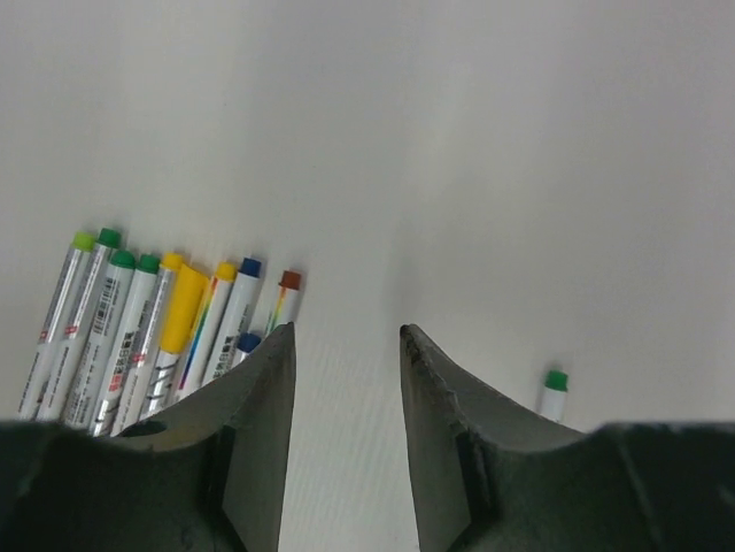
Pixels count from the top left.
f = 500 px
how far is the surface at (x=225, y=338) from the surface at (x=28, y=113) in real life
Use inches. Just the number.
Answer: 5.9
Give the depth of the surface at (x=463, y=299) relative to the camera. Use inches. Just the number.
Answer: 9.5
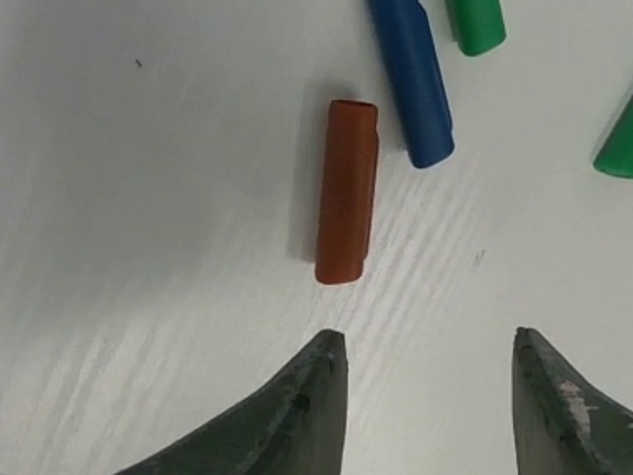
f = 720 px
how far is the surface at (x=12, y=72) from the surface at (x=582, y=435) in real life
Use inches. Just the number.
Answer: 4.6
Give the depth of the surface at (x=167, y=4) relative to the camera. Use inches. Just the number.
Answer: 5.8
